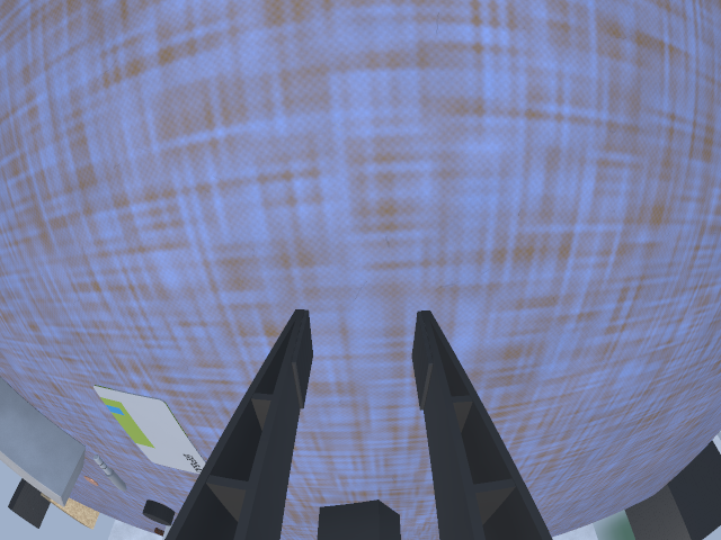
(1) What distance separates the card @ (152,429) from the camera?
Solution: 152 millimetres
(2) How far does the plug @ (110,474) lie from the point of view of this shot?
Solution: 200 millimetres
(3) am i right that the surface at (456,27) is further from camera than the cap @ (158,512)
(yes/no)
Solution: no
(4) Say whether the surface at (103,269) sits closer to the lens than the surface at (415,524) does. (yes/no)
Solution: yes
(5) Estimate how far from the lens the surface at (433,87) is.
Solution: 72 millimetres
